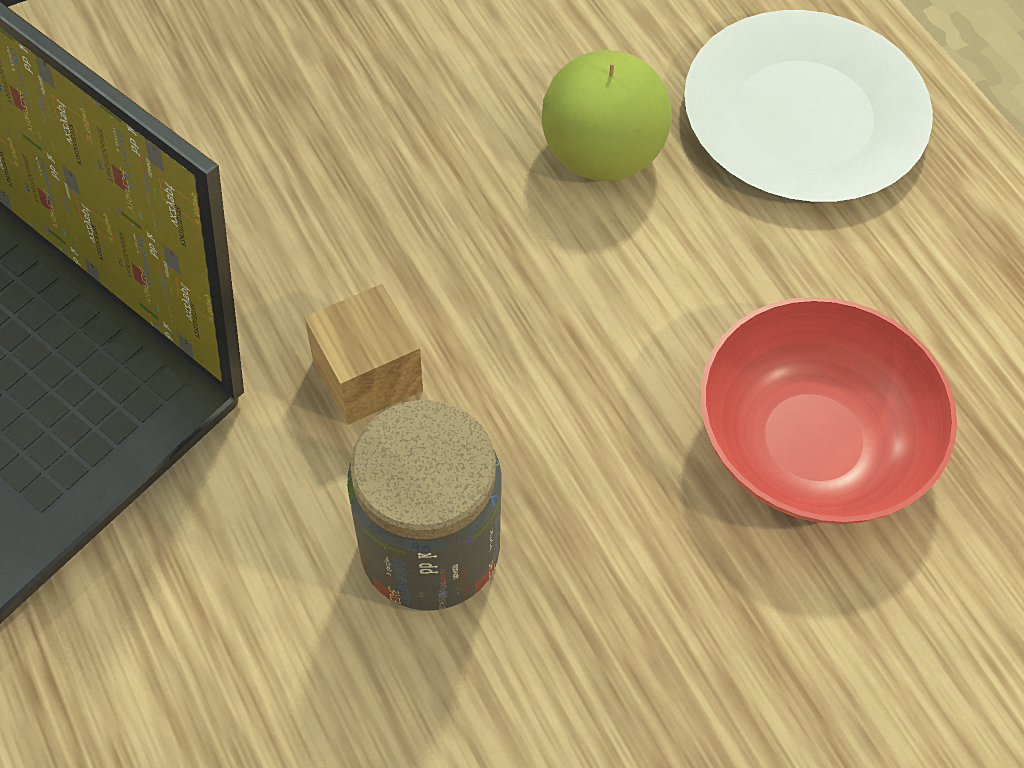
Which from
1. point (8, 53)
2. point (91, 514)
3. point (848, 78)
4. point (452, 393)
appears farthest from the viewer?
point (848, 78)

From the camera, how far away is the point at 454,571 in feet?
2.46

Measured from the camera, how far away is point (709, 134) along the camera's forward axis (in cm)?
94.7

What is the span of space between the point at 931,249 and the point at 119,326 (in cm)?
51.3

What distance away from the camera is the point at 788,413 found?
0.86 meters

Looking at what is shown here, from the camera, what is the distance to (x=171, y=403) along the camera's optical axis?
2.767 ft

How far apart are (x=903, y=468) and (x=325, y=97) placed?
17.84 inches

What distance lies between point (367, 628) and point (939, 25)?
1592 mm

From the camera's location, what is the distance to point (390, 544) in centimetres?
71.8

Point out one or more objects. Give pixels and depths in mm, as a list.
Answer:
- jar (426, 504): 707 mm
- bowl (828, 410): 858 mm

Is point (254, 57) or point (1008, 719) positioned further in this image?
point (254, 57)

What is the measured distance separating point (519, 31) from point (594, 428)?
31.7 centimetres

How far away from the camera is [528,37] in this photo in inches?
39.57

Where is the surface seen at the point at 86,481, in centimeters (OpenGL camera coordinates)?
(-24.2, -5.6, -81.8)

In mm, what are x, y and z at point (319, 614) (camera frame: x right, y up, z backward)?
(-106, -127, -794)

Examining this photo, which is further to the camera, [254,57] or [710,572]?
[254,57]

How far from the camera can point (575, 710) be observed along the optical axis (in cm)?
77.0

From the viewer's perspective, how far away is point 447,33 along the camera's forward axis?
100.5 centimetres
